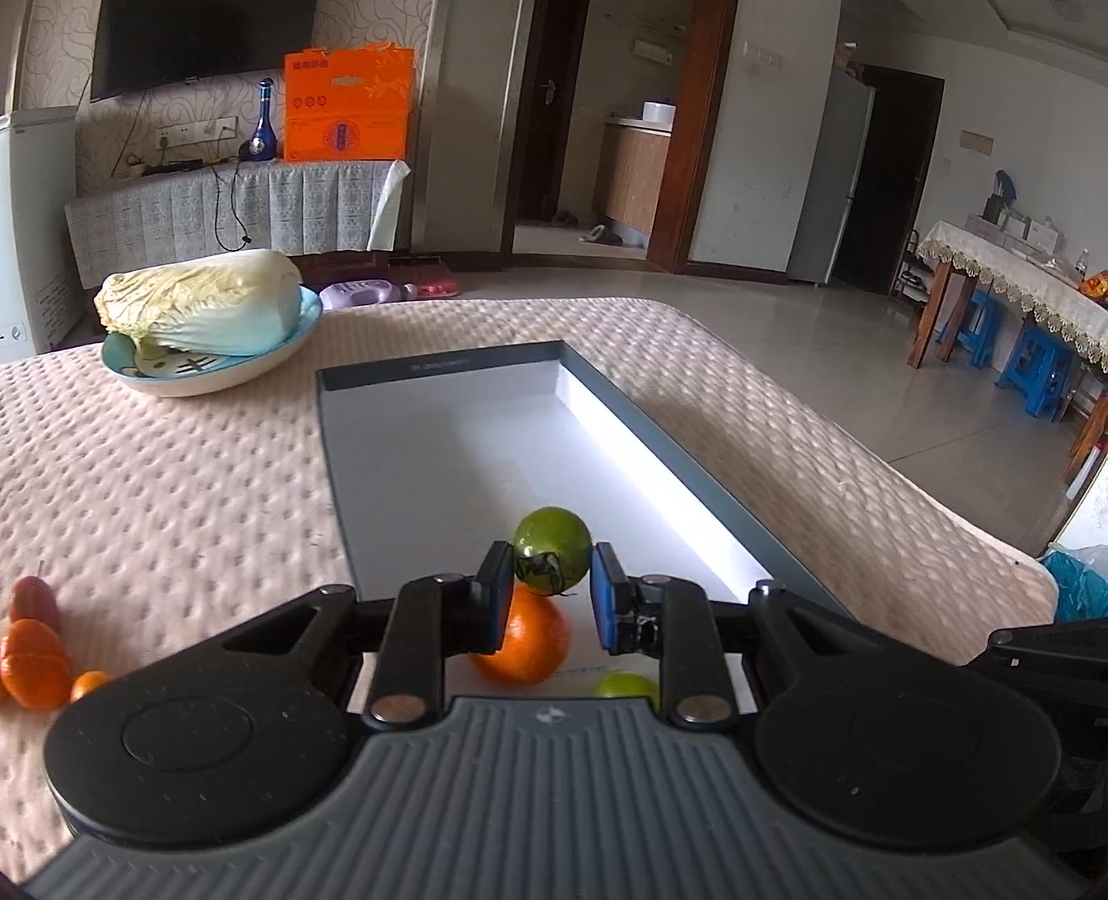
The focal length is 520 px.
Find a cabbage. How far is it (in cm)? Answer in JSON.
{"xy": [233, 304], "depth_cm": 32.1}
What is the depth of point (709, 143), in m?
2.191
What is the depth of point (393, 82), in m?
1.239
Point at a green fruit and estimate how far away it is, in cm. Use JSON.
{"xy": [552, 542], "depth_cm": 14.8}
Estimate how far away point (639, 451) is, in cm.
29.8
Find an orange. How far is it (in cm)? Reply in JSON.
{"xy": [532, 651], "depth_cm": 16.8}
